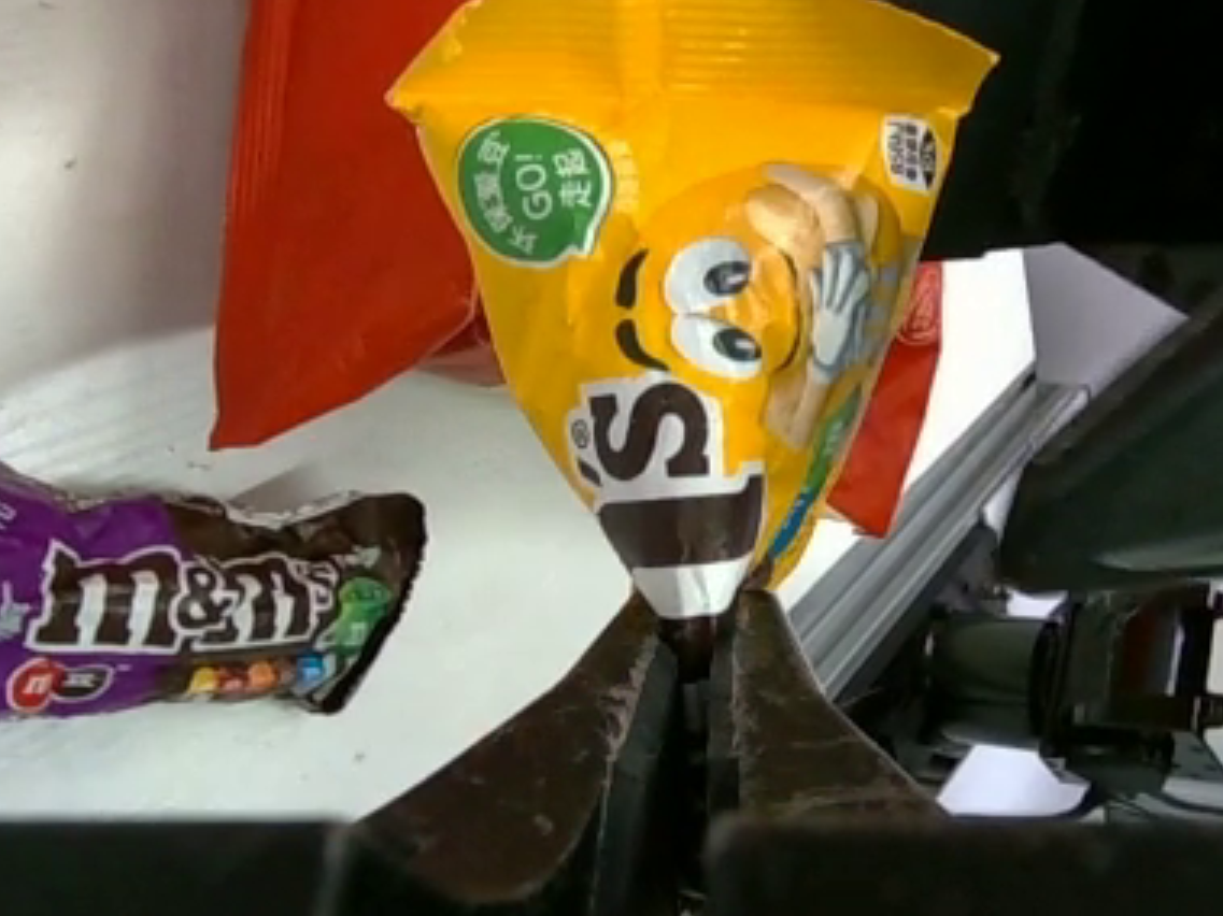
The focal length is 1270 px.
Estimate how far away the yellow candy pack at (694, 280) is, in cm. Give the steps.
Physical size ≈ 5.0 cm
Opposite edges: (439, 189), (885, 349)
Size in the image = √((885 − 439)² + (349 − 189)²) = 474 px
Distance from the camera = focal length × physical size / size in the image = 1270 × 5.0 / 474 = 13.4 cm
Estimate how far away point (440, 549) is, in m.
0.34
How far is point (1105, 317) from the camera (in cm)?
79.4
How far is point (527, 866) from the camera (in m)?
0.07
